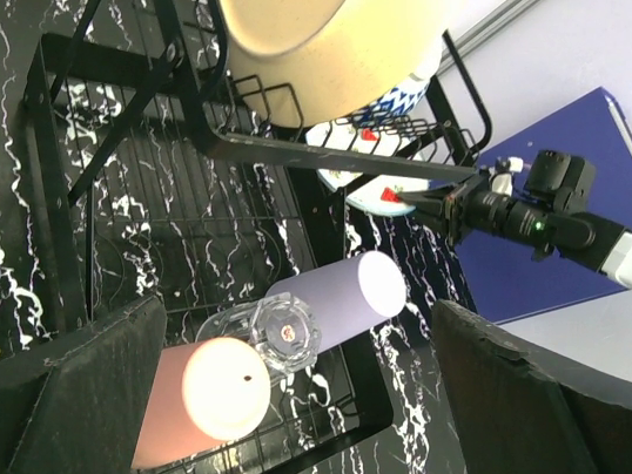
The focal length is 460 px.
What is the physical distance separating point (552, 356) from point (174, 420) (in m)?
0.225

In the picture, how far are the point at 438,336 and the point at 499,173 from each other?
1.924 feet

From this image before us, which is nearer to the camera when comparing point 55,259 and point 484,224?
point 55,259

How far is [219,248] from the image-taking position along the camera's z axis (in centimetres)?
49.3

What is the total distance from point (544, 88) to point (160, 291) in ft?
2.388

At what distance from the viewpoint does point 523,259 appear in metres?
0.743

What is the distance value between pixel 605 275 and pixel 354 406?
0.312 m

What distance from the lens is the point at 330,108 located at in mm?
244

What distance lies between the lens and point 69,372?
0.086m

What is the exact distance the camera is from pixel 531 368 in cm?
8.9

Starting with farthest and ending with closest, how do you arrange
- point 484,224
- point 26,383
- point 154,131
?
point 484,224 > point 154,131 > point 26,383

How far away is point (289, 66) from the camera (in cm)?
24.3

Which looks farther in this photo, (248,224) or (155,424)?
(248,224)

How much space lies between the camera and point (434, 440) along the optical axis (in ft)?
1.945

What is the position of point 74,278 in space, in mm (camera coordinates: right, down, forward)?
(-194, 33, 360)

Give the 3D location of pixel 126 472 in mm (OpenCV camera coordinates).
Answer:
(-49, 61, 114)

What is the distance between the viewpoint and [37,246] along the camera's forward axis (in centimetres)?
37.4

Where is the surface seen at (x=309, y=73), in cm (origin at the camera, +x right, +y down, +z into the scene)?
(-0.3, -8.4, 23.7)

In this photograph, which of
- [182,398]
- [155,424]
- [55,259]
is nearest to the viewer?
[182,398]

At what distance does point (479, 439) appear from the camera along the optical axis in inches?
4.33

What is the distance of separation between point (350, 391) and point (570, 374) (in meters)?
0.464

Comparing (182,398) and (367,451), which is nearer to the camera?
(182,398)

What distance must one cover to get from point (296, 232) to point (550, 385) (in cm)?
50.4
